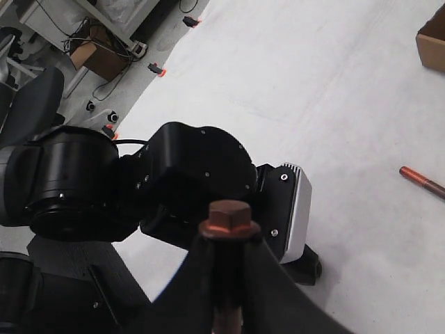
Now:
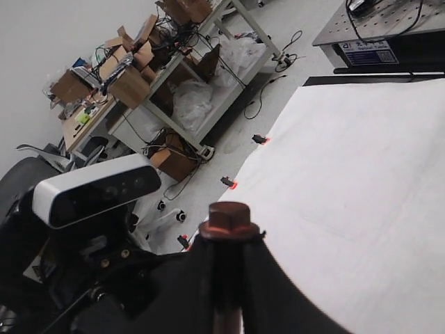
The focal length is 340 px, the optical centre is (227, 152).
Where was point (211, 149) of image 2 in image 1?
[143, 45]
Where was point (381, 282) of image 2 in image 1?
[301, 156]
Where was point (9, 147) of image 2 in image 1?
out of view
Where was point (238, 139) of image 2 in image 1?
[174, 35]
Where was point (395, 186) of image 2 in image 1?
[324, 65]
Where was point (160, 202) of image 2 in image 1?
[89, 102]
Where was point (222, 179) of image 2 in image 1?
[150, 66]
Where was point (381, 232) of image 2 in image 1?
[306, 110]
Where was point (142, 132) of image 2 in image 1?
[61, 22]
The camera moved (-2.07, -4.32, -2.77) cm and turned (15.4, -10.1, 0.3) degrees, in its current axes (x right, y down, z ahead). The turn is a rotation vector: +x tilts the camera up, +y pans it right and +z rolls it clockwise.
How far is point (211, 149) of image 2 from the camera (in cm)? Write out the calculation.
Match in image 1: (143, 45)
Lens distortion: small
Without the rotation = (143, 45) rotated by (-15.4, 10.1, -0.3) degrees = (207, 142)
Shift in y = 142 - 149 = -7 px, too small to triangulate
Depth by eye ≈ 241.3 cm
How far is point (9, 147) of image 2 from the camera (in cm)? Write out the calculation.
Match in image 1: out of view, so can't triangulate
Depth by eye ≈ 335.9 cm
